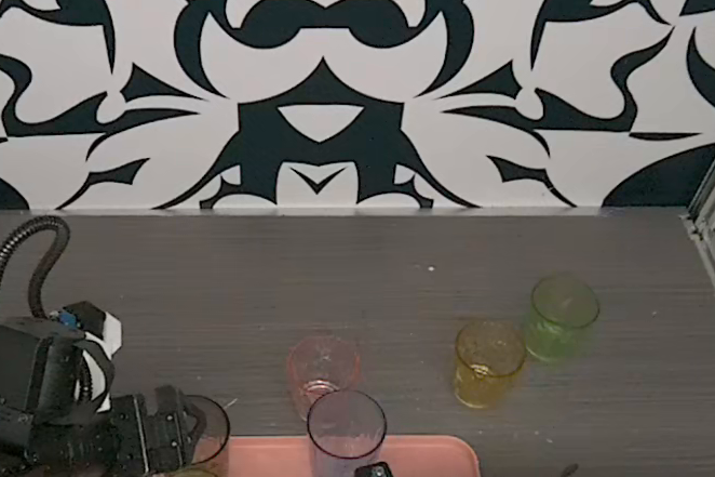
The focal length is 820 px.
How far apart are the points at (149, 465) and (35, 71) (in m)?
0.669
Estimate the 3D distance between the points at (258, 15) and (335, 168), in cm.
27.3
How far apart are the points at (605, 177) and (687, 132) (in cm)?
12.6
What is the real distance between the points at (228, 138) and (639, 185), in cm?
63.0
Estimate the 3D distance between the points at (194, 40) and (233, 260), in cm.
34.8
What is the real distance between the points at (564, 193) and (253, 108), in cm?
50.6
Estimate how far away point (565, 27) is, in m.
1.058
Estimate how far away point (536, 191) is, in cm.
126.8
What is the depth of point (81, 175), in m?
1.230
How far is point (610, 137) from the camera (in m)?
1.189
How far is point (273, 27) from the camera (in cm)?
105.8
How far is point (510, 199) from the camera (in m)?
1.275
